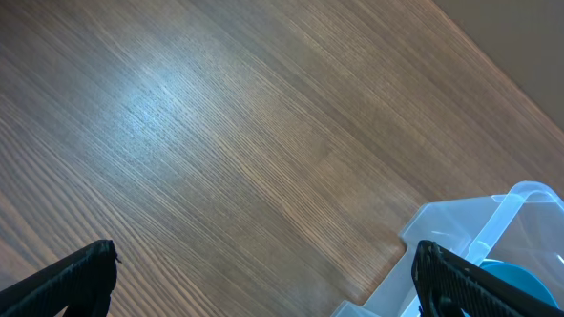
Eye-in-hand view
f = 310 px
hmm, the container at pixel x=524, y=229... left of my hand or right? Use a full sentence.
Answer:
To bring the tool in line with the container at pixel x=524, y=229, nudge it right.
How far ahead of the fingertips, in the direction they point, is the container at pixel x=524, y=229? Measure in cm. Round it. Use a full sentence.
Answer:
The axial distance from the jaws to the container at pixel x=524, y=229 is 17 centimetres.
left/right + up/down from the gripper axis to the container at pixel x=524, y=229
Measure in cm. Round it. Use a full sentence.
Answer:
The sideways and vertical offset from the gripper's axis to the container at pixel x=524, y=229 is 26 centimetres to the right and 14 centimetres down.
